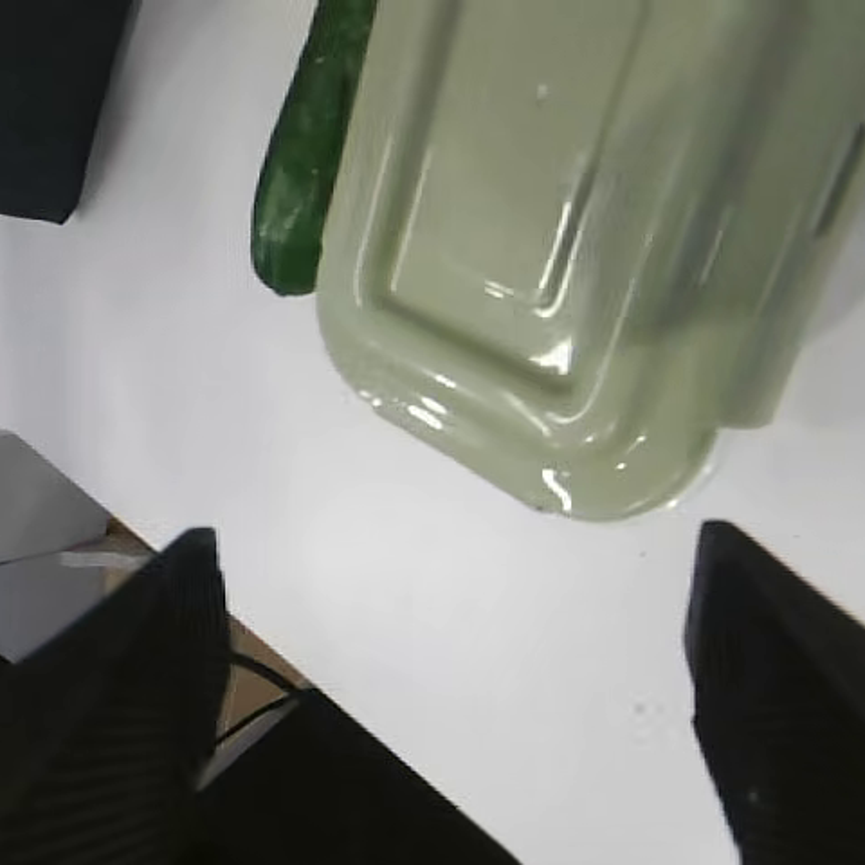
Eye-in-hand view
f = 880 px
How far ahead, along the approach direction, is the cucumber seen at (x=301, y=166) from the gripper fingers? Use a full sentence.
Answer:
Counting only the direction the gripper points, the cucumber seen at (x=301, y=166) is ahead of the jaw tips by 0.142 m.
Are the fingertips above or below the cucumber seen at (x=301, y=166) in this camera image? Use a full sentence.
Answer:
In the camera image, the fingertips are below the cucumber seen at (x=301, y=166).
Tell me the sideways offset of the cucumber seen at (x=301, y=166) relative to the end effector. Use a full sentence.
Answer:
The left/right gap between the gripper fingers and the cucumber seen at (x=301, y=166) measures 0.037 m left.
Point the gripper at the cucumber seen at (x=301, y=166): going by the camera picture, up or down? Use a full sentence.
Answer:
In image space, the end effector points at the cucumber seen at (x=301, y=166) after moving up.
